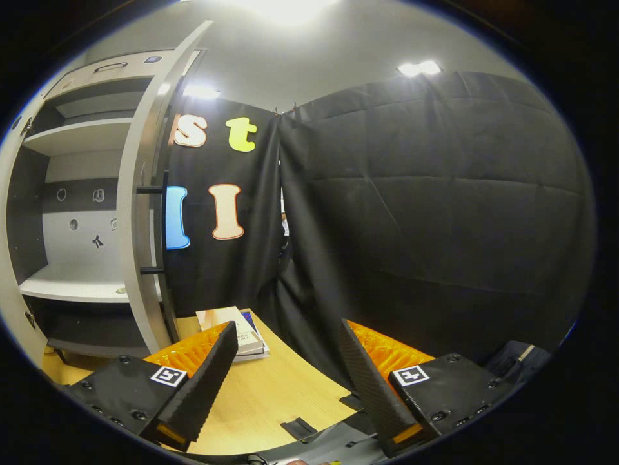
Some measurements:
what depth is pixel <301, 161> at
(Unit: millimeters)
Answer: 1031mm
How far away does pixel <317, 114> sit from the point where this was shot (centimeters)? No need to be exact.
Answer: 94cm
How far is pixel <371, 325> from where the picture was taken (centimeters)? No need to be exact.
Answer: 77cm
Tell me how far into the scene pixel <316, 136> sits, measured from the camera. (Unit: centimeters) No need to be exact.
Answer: 94cm
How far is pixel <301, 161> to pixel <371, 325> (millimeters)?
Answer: 963mm
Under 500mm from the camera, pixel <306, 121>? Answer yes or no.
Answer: no
